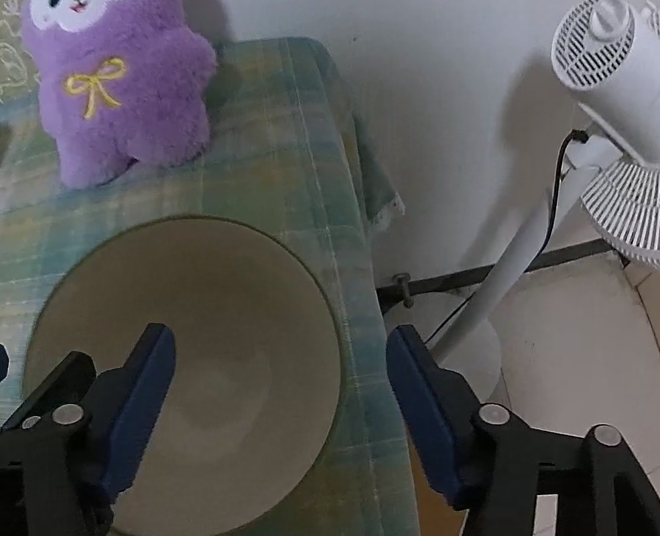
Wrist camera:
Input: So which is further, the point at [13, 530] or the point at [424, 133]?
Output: The point at [424, 133]
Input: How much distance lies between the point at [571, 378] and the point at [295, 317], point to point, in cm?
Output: 97.7 centimeters
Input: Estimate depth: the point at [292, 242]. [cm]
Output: 23.2 centimeters
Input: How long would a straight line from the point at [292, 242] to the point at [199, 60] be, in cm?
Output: 13.8 centimeters
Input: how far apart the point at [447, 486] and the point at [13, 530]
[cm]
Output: 9.0 centimeters
